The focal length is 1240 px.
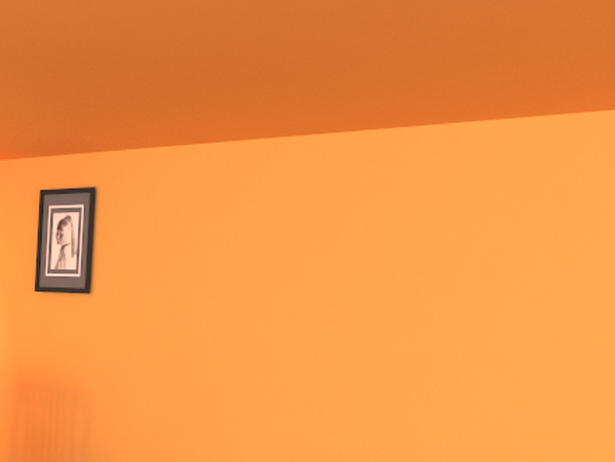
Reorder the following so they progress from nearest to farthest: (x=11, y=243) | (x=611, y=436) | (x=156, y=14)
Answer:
(x=156, y=14), (x=611, y=436), (x=11, y=243)

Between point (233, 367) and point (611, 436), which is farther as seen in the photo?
point (233, 367)

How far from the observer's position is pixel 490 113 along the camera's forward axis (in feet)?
13.1

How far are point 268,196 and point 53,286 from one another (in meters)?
1.25

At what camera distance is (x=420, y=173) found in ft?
14.0

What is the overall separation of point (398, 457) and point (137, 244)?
1512 millimetres

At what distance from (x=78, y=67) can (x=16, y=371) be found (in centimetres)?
240

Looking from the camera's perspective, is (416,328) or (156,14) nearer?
(156,14)

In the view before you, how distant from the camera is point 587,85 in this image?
3.52 m

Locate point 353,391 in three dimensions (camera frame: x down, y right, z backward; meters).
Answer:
(0.56, 0.16, -4.35)

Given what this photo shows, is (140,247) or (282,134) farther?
(140,247)

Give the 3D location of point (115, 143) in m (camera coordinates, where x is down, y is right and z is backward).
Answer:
(-0.36, -0.78, -4.98)

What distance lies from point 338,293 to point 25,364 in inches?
69.5

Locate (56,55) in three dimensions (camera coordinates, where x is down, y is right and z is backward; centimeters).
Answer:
(-47, -68, -333)

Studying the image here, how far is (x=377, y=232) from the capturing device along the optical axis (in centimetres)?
435

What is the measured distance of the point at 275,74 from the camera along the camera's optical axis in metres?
3.50

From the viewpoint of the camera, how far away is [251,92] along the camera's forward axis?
3.78m

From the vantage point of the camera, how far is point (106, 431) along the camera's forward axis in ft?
16.7

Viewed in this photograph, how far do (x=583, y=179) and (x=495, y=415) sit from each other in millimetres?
780

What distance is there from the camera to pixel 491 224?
161 inches

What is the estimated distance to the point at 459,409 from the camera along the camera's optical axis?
4.09 meters

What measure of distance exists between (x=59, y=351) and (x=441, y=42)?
2843mm

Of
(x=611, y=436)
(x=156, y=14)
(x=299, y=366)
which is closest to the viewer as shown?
(x=156, y=14)
